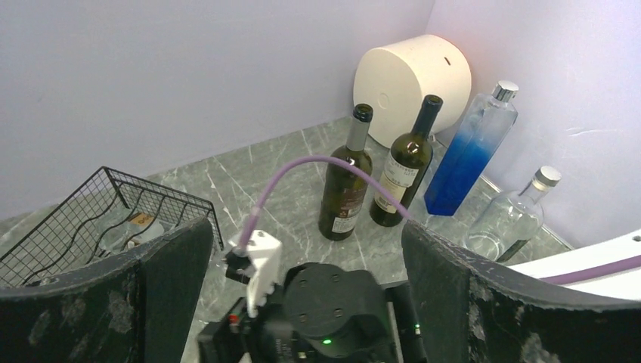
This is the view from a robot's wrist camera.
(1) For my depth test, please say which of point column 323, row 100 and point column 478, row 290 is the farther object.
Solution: point column 323, row 100
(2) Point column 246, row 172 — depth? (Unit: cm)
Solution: 75.4 centimetres
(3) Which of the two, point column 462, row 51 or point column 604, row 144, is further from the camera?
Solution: point column 462, row 51
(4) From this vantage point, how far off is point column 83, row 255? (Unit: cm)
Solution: 57.2 centimetres
